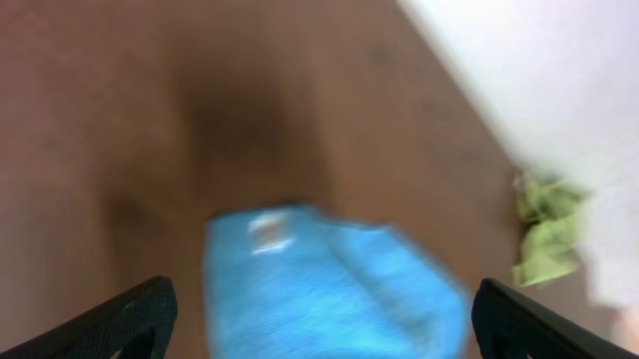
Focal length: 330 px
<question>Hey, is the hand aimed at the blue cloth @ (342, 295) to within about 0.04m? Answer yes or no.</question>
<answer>No</answer>
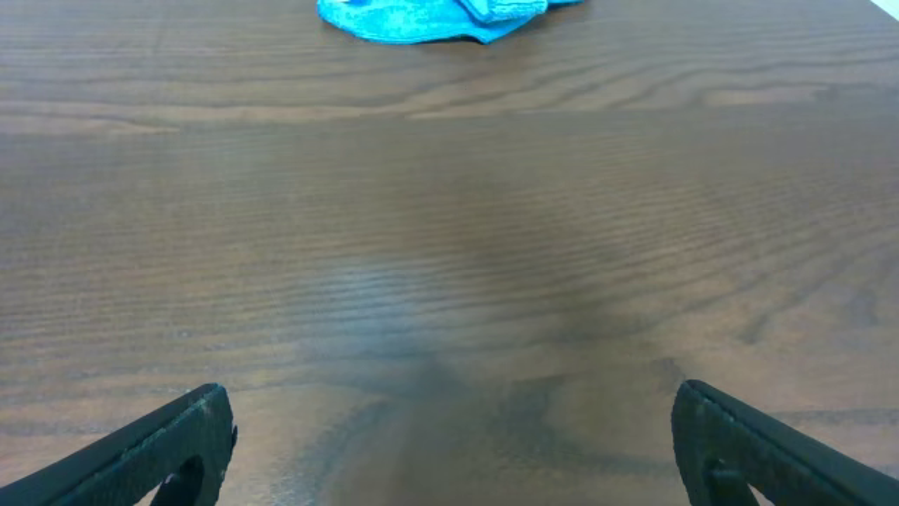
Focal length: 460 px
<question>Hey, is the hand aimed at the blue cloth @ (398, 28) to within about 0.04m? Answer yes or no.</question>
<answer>No</answer>
